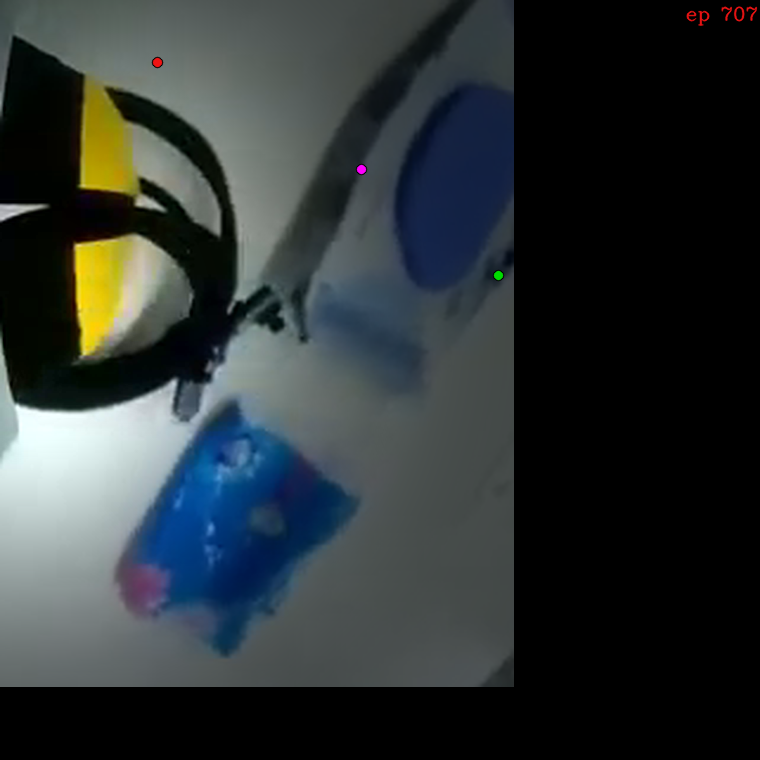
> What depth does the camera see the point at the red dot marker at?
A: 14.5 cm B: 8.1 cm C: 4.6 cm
A
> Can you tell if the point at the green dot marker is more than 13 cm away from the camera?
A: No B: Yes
B
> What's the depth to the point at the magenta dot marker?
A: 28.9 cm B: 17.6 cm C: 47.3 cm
B
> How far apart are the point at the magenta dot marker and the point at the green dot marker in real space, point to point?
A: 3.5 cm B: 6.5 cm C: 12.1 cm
C
